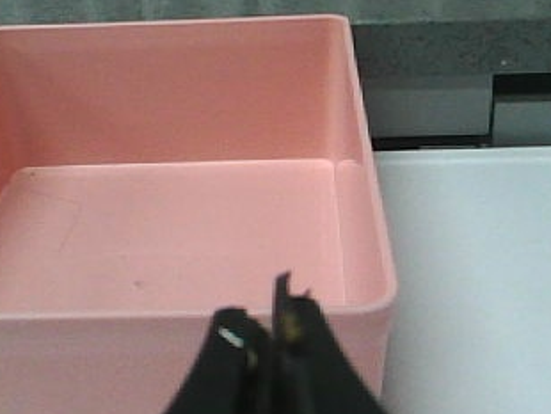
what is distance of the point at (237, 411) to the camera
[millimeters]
87 mm
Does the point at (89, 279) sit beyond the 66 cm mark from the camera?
Nope
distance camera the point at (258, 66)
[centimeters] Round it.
56 cm
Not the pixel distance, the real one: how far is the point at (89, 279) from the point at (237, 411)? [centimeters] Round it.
40 cm
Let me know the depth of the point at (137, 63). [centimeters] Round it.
56 cm
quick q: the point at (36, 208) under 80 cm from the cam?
Yep
